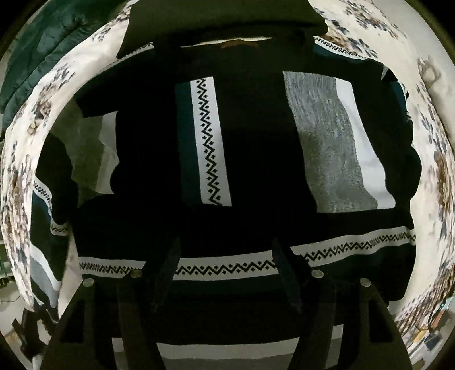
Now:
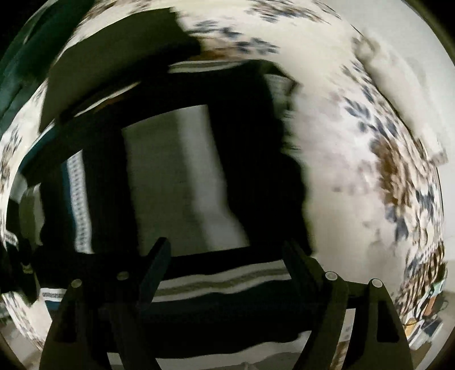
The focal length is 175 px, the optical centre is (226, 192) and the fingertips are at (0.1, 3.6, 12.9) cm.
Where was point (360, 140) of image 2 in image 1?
[429, 149]
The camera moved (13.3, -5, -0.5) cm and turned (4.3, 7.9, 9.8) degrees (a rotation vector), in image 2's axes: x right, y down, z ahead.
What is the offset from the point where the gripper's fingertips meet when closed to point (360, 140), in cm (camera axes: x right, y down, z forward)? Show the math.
In image 1: (429, 149)
Lens distortion: too large to triangulate
Depth ≈ 20.7 cm
Right of the camera ≈ 21.1 cm
Down from the camera ≈ -8.2 cm
From the fingertips = (right, down, depth) - fingertips = (21.1, -8.2, 20.7) - (0.1, 3.6, 12.9) = (21.0, -11.8, 7.8) cm
Would closing now pinch that exact spot? no
